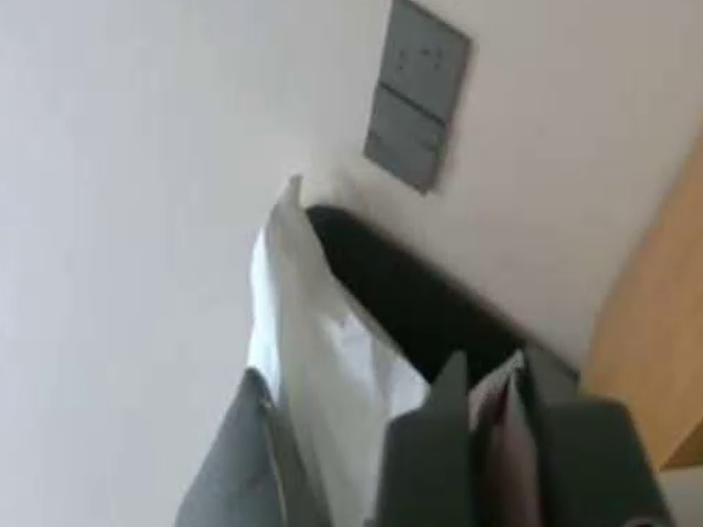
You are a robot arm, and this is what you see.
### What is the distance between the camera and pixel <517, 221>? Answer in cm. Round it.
78 centimeters.

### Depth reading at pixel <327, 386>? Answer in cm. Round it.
82 centimeters.

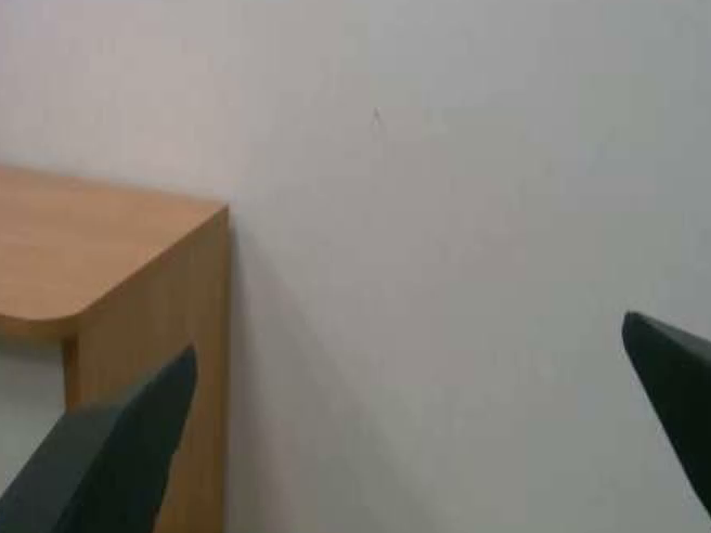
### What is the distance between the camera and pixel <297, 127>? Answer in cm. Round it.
64 centimeters.

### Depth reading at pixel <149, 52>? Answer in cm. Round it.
64 centimeters.

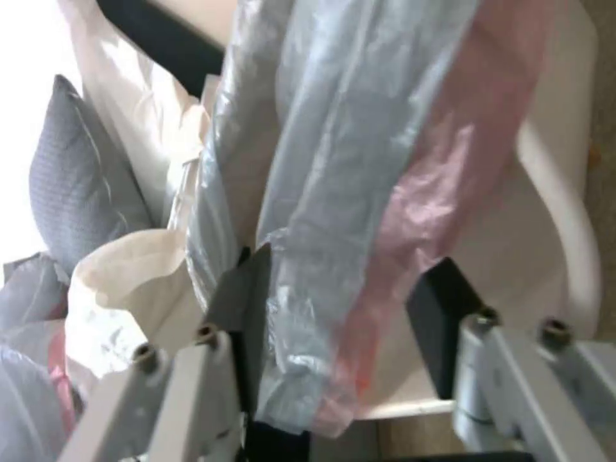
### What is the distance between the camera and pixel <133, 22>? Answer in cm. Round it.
67 centimeters.

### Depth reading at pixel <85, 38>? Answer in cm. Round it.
62 centimeters.

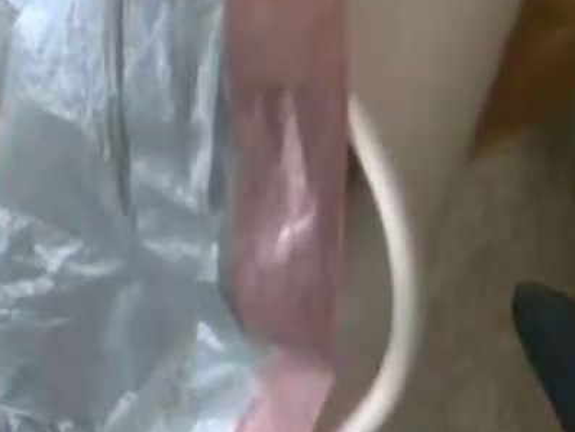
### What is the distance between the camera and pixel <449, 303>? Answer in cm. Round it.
67 centimeters.

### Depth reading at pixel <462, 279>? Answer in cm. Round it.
66 centimeters.

